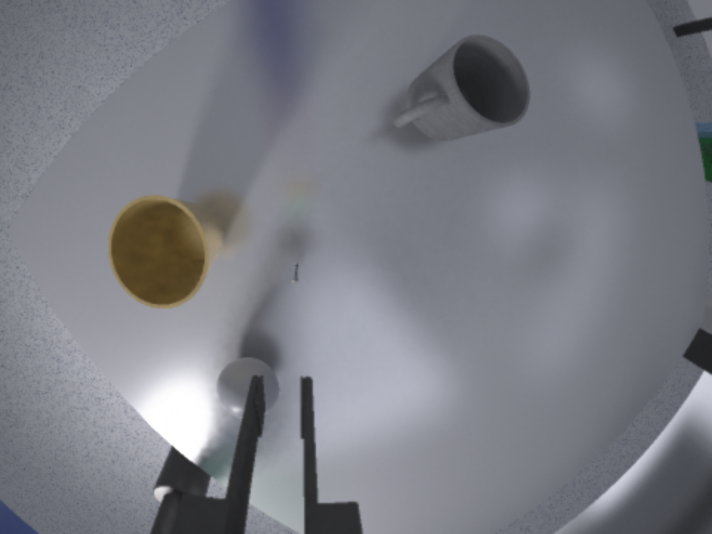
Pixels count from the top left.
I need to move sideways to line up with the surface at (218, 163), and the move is 7.1 centimetres left.
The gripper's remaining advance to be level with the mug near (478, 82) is 15.1 centimetres.
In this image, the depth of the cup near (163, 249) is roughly 27.6 centimetres.
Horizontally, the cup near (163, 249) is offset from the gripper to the left.
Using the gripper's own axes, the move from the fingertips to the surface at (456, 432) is 23.2 centimetres right, 24.2 centimetres down and 16.9 centimetres forward.
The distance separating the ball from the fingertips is 15.2 centimetres.
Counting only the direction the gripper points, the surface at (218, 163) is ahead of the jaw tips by 17.9 centimetres.
